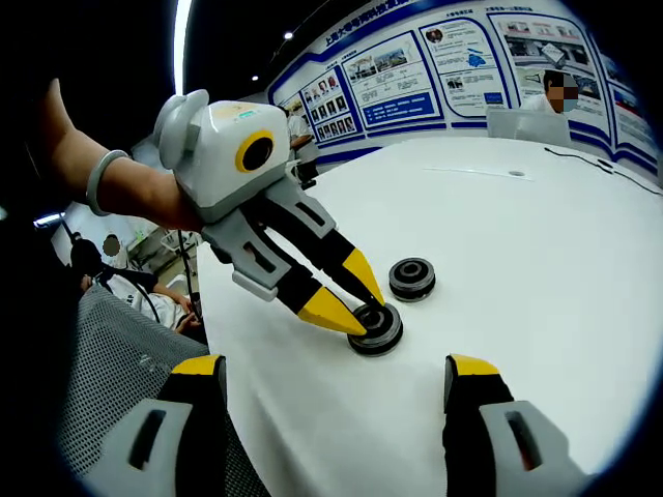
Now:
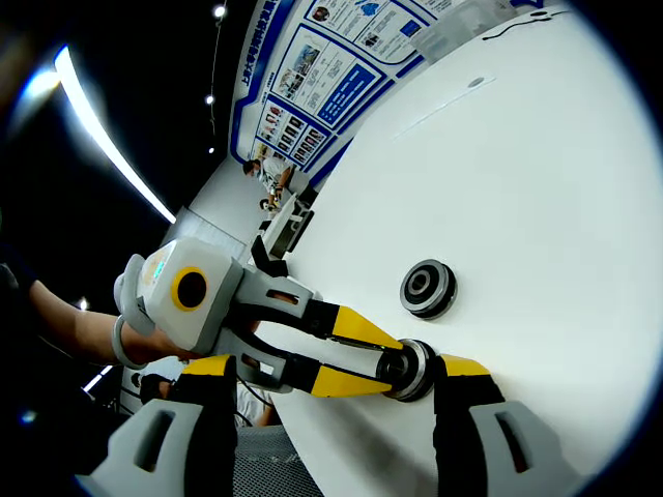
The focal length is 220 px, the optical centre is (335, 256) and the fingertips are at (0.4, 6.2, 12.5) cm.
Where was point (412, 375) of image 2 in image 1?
[383, 330]
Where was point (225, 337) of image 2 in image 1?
[235, 218]
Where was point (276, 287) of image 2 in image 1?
[307, 203]
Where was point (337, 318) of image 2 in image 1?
[349, 255]
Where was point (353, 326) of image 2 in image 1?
[359, 268]
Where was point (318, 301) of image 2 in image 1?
[338, 234]
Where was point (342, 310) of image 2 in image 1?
[355, 251]
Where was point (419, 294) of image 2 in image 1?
[405, 276]
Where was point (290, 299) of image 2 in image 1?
[315, 220]
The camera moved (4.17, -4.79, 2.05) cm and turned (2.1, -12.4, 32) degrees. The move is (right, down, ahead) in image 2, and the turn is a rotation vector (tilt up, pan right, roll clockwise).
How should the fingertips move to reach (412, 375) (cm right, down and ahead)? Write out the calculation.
Same point in image 1: (383, 330)
Lens distortion: too large to triangulate
Depth by eye: about 11.1 cm
Right of the camera: about 4.6 cm
Down from the camera: about 7.0 cm
From the fingertips = (right, down, depth) - fingertips = (4.6, 7.0, 11.1) - (0.4, 6.2, 12.5) = (4.2, 0.8, -1.4) cm
Between the fingers? maybe
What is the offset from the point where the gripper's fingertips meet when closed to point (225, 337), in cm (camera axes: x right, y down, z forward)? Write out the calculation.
Same point in image 1: (235, 218)
Lens distortion: too large to triangulate
Depth by eye: about 13.7 cm
Right of the camera: about -7.9 cm
Down from the camera: about 5.8 cm
From the fingertips = (right, down, depth) - fingertips = (-7.9, 5.8, 13.7) - (0.4, 6.2, 12.5) = (-8.3, -0.4, 1.2) cm
Between the fingers? no
